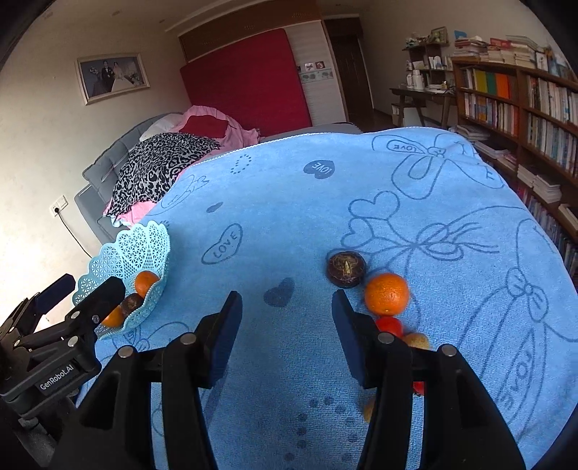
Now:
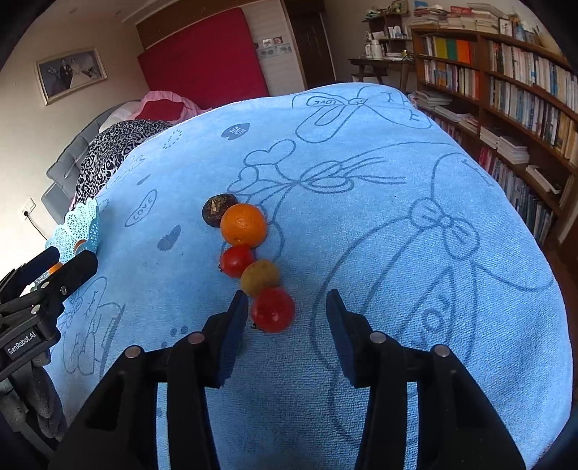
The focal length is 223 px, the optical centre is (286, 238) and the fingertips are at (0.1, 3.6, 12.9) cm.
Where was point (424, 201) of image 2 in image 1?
[514, 270]
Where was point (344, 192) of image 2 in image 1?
[458, 260]
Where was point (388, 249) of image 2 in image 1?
[496, 316]
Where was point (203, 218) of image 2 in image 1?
[328, 276]
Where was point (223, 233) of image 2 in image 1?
[368, 302]
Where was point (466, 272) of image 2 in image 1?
[541, 331]
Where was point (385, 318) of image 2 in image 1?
[497, 372]
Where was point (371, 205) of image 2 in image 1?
[480, 275]
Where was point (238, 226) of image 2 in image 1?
[391, 299]
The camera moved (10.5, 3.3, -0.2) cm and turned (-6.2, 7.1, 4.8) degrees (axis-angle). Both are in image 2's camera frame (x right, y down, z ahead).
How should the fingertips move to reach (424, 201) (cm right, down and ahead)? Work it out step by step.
Same point in image 1: (514, 270)
Lens distortion: too large to triangulate
Depth by eye ≈ 17.9 cm
Right of the camera ≈ 12.9 cm
Down from the camera ≈ -3.5 cm
From the fingertips = (right, down, depth) - fingertips = (12.9, -3.5, 17.9) - (0.1, 3.6, 12.9) = (12.8, -7.1, 5.0) cm
Between the fingers? no
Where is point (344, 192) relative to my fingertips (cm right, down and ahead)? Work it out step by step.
Same point in image 1: (458, 260)
Lens distortion: too large to triangulate
Depth by eye ≈ 21.2 cm
Right of the camera ≈ 5.7 cm
Down from the camera ≈ -4.5 cm
From the fingertips = (right, down, depth) - fingertips = (5.7, -4.5, 21.2) - (0.1, 3.6, 12.9) = (5.6, -8.1, 8.3) cm
Between the fingers? no
